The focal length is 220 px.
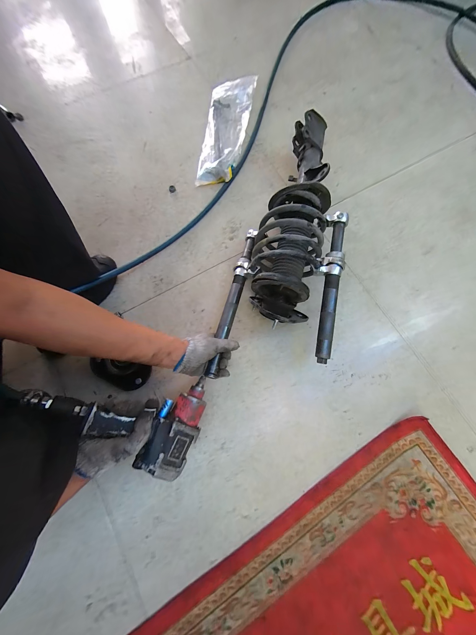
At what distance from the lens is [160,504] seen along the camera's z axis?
18.86 inches

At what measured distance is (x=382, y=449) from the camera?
19.71 inches

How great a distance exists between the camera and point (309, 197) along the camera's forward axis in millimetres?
518

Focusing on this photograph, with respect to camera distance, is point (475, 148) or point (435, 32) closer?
point (475, 148)

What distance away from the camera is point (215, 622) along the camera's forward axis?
430mm

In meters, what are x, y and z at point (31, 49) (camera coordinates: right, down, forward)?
(-0.739, -0.960, 0.795)

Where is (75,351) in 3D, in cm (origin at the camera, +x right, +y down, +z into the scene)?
(-24.0, 5.1, 32.7)

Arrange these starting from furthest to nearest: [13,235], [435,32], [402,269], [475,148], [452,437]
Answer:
[435,32] → [475,148] → [402,269] → [452,437] → [13,235]

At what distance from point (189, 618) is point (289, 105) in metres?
1.413

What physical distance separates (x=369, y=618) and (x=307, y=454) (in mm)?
301

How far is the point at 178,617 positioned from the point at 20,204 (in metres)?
0.793

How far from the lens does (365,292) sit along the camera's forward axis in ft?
2.005

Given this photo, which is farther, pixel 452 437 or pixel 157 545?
pixel 452 437

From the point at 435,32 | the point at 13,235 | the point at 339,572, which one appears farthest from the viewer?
the point at 435,32

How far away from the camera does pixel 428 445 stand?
0.492 meters

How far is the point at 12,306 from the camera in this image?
0.268 m

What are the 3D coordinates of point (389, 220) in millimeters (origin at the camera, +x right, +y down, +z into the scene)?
(453, -292, 664)

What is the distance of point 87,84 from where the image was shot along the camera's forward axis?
770mm

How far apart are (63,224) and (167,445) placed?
17.55 inches

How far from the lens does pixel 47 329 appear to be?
0.295m

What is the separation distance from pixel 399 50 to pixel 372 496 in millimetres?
1555

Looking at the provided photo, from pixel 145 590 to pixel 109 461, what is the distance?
1.083 feet
